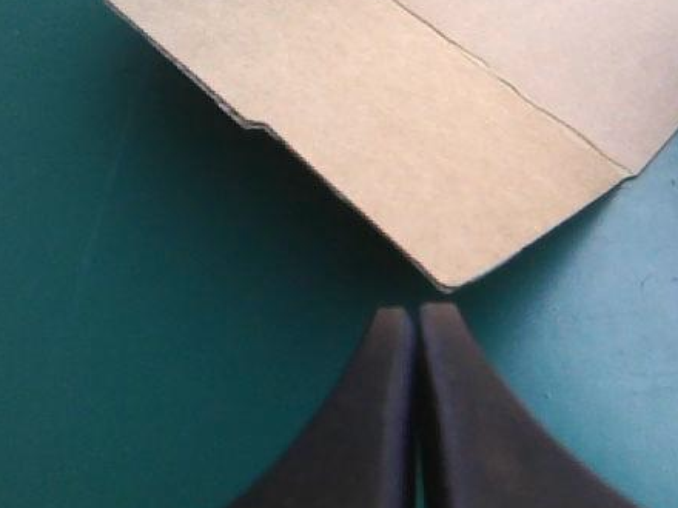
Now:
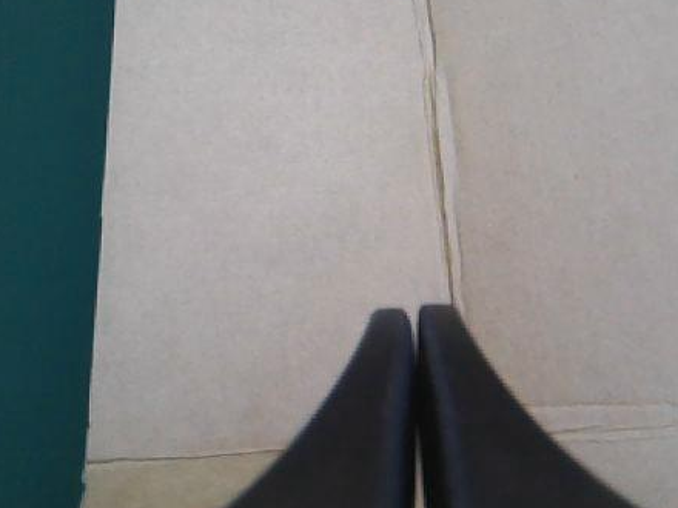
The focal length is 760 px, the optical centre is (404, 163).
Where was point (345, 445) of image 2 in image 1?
on the gripper
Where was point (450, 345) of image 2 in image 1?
on the gripper
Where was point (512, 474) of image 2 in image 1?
on the gripper
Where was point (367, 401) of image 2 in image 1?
on the gripper
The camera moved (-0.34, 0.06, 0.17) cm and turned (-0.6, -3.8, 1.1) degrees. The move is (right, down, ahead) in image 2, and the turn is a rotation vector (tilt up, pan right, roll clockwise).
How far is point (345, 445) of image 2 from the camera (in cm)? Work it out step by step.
Match in image 1: it moves with the camera, so can't triangulate
Depth ~ 7.8 cm
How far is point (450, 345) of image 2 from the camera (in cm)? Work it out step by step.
Match in image 1: it moves with the camera, so can't triangulate
Depth ~ 10.1 cm
